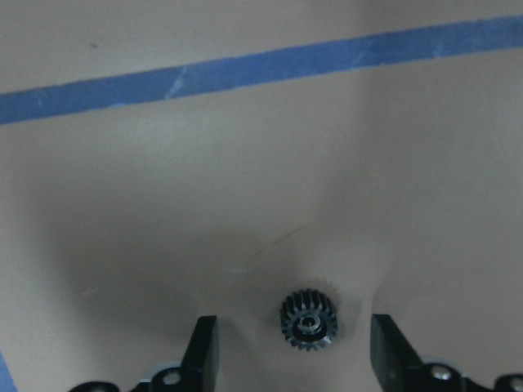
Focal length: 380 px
How far is the small dark toothed bearing gear at column 309, row 322 from me, looking through this camera, in inches? A rough figure will do.
Around 6 inches.
